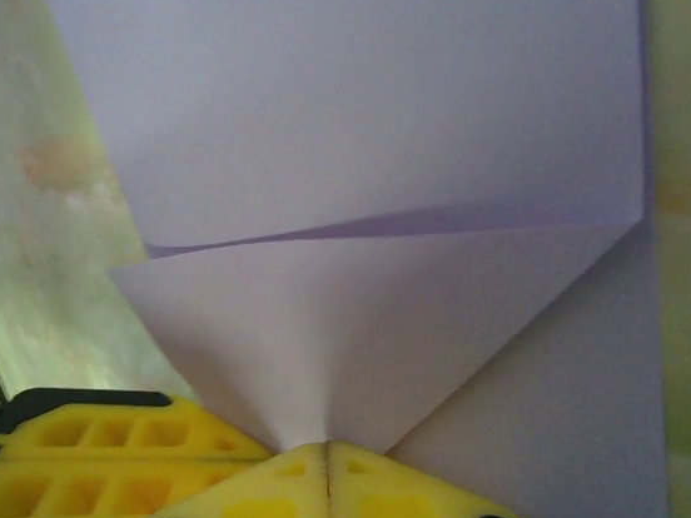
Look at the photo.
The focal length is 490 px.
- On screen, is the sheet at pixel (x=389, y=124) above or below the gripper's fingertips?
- Above
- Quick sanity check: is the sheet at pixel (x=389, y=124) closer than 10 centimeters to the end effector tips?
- Yes
